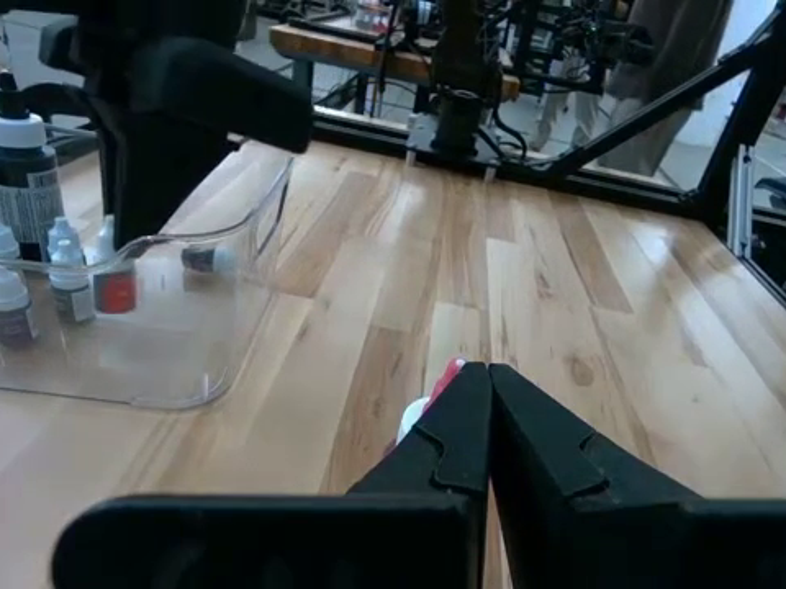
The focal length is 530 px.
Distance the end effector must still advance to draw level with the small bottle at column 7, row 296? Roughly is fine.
About 14 centimetres.
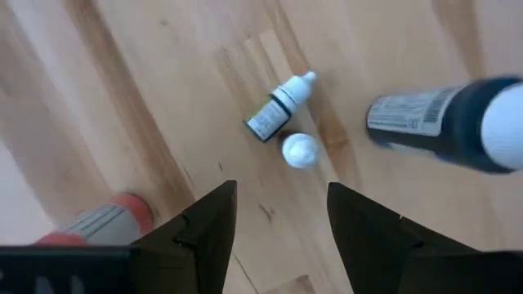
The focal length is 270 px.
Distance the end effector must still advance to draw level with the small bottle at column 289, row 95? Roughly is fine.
About 5 centimetres.
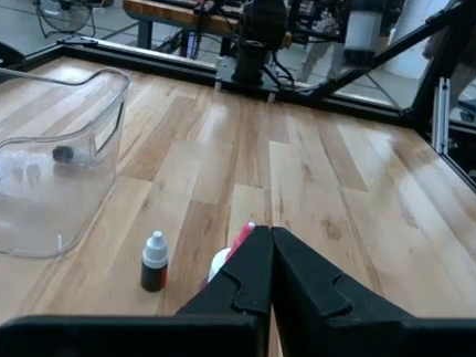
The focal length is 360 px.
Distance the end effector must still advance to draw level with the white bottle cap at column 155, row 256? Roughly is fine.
About 13 centimetres.
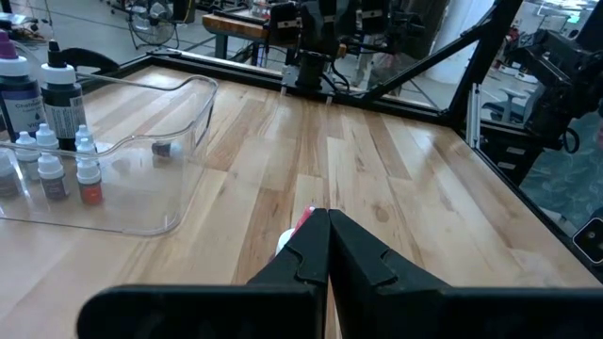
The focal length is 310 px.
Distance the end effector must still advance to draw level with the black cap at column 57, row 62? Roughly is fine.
About 23 centimetres.
